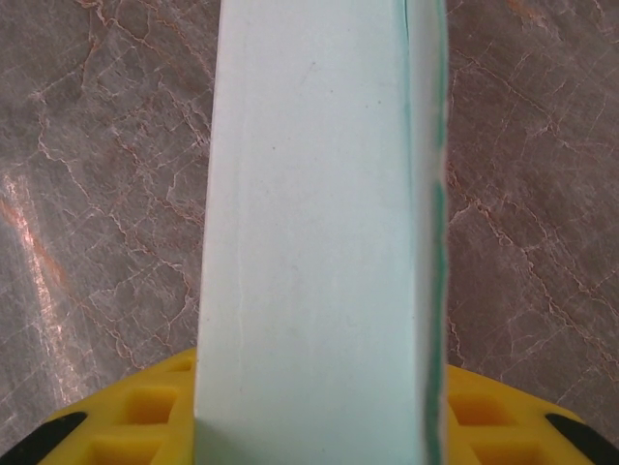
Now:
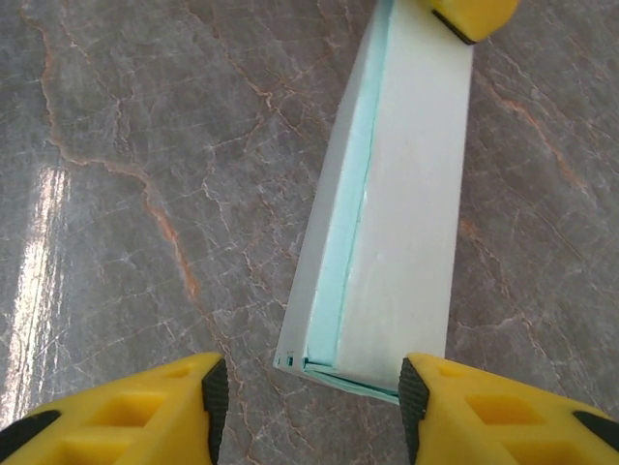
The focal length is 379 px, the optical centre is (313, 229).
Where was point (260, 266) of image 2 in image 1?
[135, 227]
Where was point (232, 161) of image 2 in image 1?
[70, 105]
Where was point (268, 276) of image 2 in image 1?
[147, 236]
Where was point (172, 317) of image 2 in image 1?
[40, 314]
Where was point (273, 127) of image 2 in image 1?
[113, 46]
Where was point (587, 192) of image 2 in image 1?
[545, 24]
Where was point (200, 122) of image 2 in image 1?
[15, 64]
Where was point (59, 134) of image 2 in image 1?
out of view
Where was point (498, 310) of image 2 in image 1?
[446, 204]
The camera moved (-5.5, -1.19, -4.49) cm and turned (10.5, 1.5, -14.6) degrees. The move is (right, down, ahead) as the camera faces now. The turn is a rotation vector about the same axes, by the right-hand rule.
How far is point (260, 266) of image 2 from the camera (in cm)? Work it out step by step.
Same point in image 1: (135, 227)
Lens distortion: small
With the camera's turn undone = (135, 227) rotated by (-10.5, -1.5, 14.6) degrees = (119, 249)
Parallax in x = 119 - 260 = -141 px
Pixels from centre = 119 - 313 = -194 px
Depth = (focal length * move right - pixels from centre * move ahead) / parallax = (379 * (-5.5) - (-194) * (-4.49)) / (-141) = (-2084.5 - 871.06) / (-141) = -2955.56 / (-141) = 21.0 cm
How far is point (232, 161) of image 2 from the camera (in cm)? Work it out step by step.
Same point in image 1: (70, 105)
Lens distortion: small
With the camera's turn undone = (70, 105) rotated by (-10.5, -1.5, 14.6) degrees = (99, 121)
Parallax in x = 99 - 232 = -133 px
Pixels from centre = 99 - 313 = -214 px
Depth = (focal length * move right - pixels from centre * move ahead) / parallax = (379 * (-5.5) - (-214) * (-4.49)) / (-133) = (-2084.5 - 960.86) / (-133) = -3045.36 / (-133) = 22.9 cm
